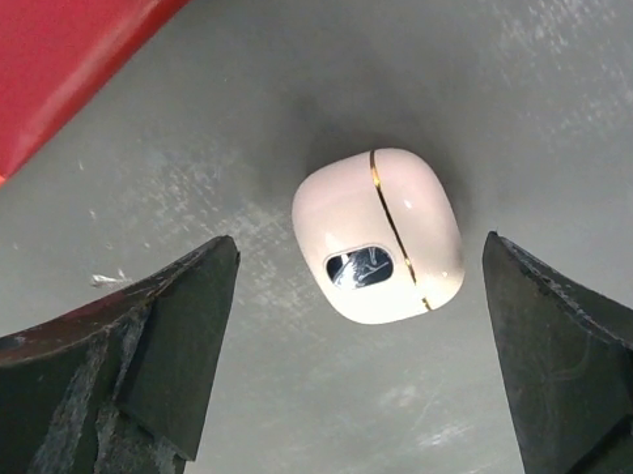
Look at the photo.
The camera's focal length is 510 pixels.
Right now, the cream charging case at (x=377, y=233) is 11 mm from the gripper tips.
